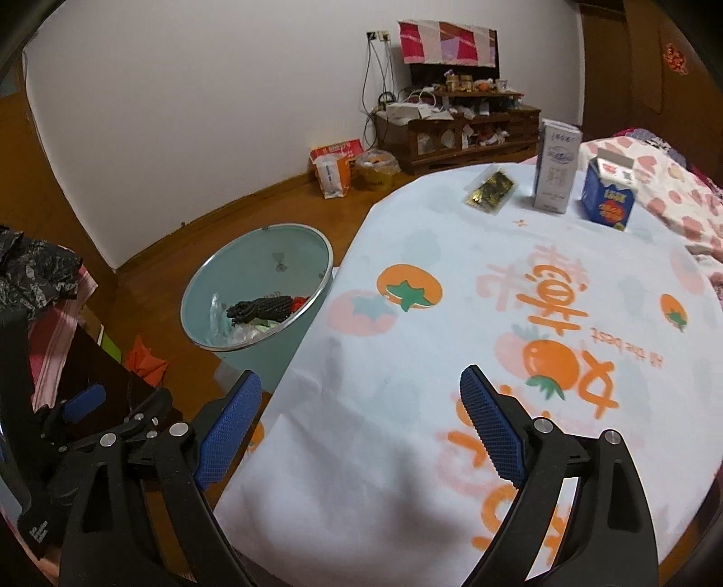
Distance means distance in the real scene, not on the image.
> How far from the point at [399, 426] is the point at [457, 128]?
That's roughly 79.5 inches.
> Looking at this photo, what's the depth of the point at [317, 224]?
It's 60.1 inches away.
> Where in the image can you see the low wooden shelf?
[457, 131]
> Work out how far the gold-black snack packet is from the camera's viewpoint.
Roughly 13.2 inches from the viewpoint.
> Please tell me the depth of the white tablecloth @ [519, 316] as seen from the camera.
Estimated at 8.8 inches.
